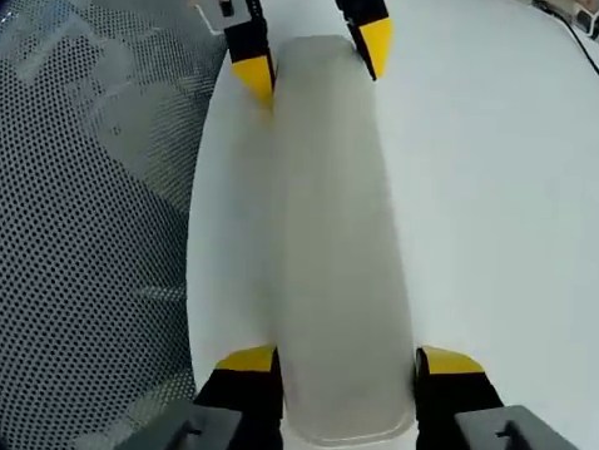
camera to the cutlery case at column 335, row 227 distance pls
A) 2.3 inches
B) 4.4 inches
B
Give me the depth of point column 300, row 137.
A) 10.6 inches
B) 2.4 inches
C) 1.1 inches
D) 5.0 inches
D
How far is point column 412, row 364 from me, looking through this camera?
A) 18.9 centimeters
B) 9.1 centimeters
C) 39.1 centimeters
B
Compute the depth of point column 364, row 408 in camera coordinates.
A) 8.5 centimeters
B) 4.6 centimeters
A
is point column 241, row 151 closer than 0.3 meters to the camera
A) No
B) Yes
B
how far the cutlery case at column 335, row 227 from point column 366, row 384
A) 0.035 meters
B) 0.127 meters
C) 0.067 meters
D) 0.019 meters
C
